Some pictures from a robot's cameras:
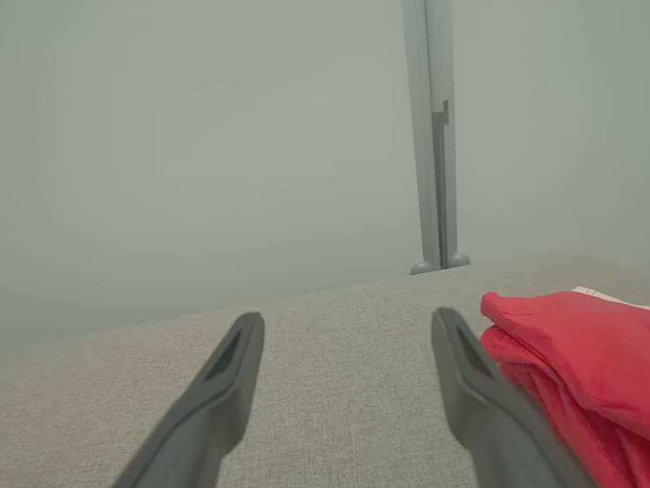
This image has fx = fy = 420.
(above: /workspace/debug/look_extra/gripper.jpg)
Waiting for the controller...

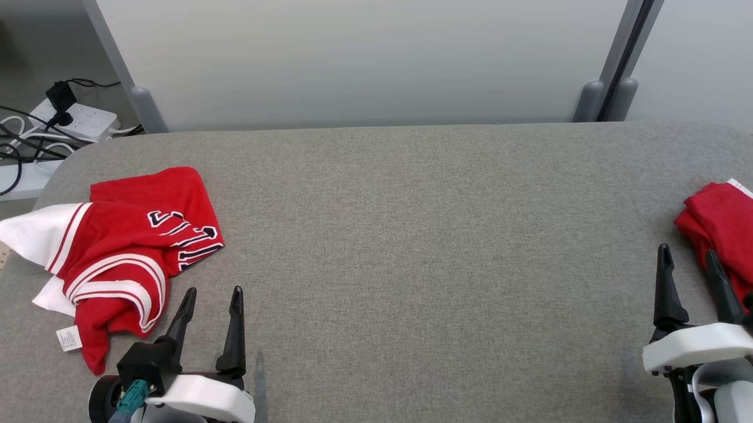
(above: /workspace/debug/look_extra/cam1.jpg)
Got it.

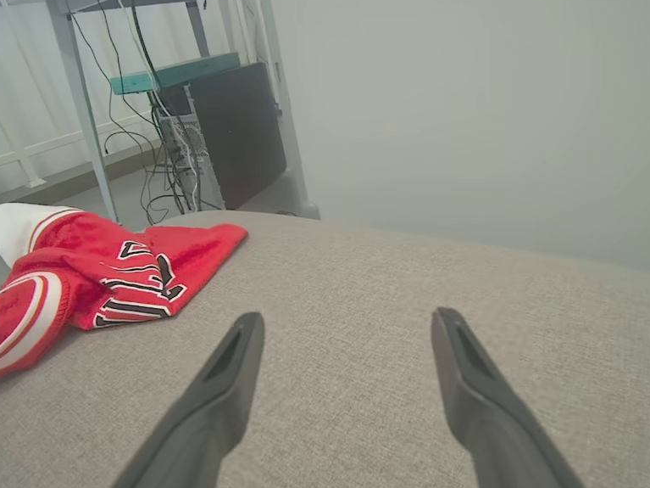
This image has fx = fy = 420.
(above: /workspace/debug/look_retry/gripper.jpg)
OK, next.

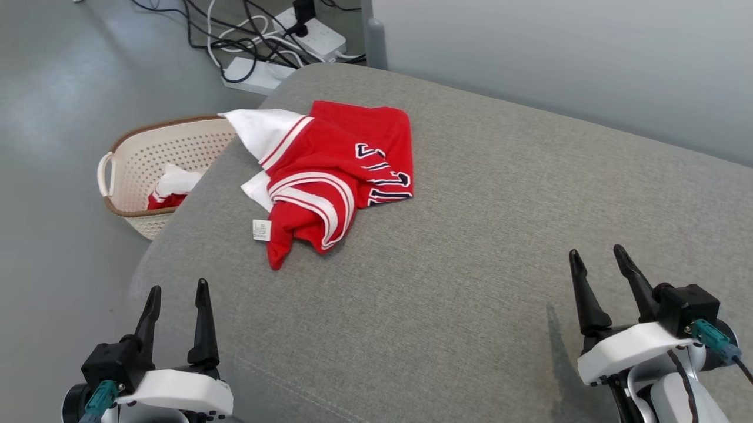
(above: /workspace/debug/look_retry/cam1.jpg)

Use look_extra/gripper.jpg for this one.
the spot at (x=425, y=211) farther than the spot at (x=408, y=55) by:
4in
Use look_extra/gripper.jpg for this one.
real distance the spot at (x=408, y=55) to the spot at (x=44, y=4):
19in
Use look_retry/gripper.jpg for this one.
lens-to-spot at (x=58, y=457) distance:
9in
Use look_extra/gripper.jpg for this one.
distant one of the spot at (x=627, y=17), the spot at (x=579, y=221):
The spot at (x=579, y=221)
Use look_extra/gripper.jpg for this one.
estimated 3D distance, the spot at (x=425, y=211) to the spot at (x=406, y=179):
3in
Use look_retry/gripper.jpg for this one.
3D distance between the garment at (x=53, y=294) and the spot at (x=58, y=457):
5in
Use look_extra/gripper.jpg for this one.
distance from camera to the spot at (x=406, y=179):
26in
